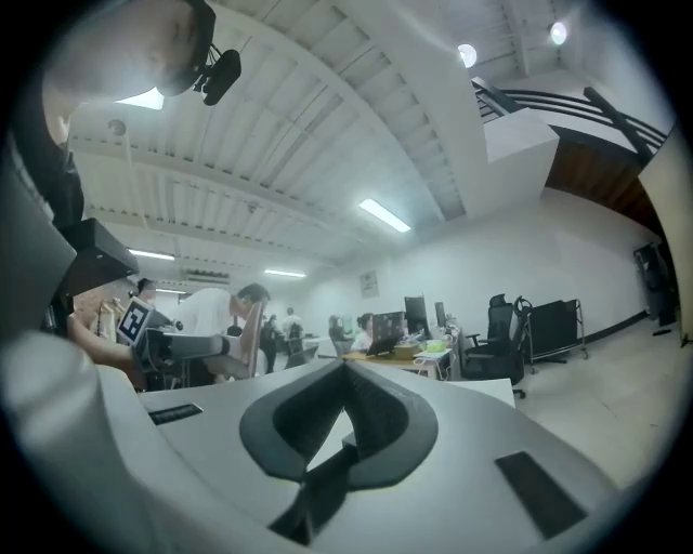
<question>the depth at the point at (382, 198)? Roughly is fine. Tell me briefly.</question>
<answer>Around 2.8 m.</answer>
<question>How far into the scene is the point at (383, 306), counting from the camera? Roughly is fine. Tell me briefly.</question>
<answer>Maybe 3.9 m.</answer>
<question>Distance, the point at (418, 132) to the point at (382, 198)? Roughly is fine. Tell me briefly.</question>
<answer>Just about 1.3 m.</answer>
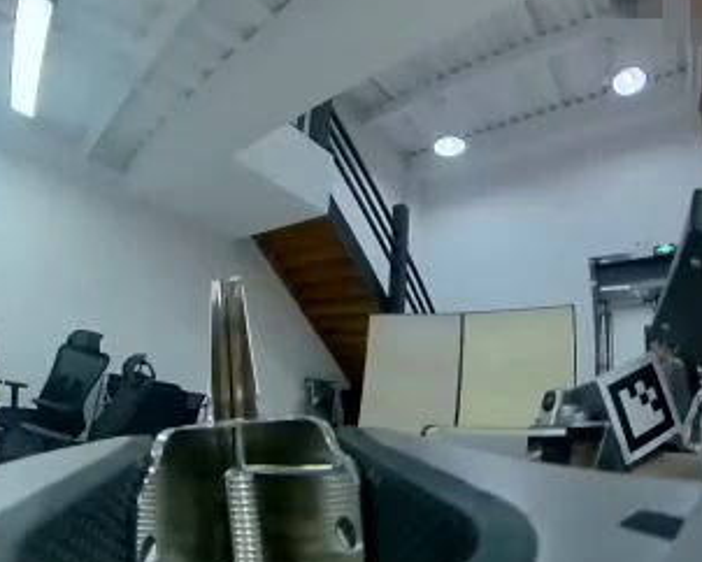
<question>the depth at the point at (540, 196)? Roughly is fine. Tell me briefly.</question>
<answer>Around 6.8 m.</answer>
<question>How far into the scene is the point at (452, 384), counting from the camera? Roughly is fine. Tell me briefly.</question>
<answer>Maybe 3.4 m.</answer>
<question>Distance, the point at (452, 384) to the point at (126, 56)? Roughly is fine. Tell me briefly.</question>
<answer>Just about 4.1 m.</answer>
